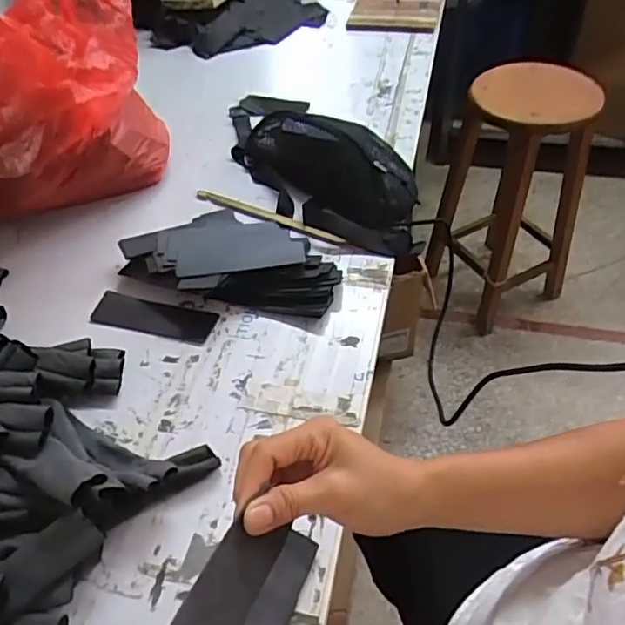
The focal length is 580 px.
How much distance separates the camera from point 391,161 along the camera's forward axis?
0.840m

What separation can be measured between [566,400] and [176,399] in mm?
1196

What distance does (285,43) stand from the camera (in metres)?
1.246

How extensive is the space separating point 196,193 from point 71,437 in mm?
436

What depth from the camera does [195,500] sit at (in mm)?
529

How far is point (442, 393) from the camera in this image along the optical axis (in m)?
1.590

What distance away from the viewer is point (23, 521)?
1.595ft

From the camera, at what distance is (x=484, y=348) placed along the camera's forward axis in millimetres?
1640

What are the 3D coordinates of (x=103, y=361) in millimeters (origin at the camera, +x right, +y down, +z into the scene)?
(-223, 52, 614)

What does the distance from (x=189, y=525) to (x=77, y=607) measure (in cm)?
10.6

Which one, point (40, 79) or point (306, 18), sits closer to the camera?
point (40, 79)

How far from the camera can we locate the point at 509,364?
5.274ft

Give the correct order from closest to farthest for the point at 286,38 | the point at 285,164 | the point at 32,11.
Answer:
the point at 32,11 → the point at 285,164 → the point at 286,38

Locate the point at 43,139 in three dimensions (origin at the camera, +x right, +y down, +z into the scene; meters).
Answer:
(-0.321, -0.206, 0.685)

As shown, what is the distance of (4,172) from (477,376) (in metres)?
1.275

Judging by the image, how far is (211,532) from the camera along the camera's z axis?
50.9 cm

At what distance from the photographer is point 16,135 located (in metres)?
0.670

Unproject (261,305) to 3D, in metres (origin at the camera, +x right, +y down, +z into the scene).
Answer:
(-0.061, -0.008, 0.686)

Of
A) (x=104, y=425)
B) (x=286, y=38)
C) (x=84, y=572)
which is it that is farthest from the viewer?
(x=286, y=38)

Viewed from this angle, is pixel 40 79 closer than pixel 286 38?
Yes

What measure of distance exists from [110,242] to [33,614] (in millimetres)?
489

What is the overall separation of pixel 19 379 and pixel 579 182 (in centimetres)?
143.2

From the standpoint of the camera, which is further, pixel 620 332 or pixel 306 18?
pixel 620 332
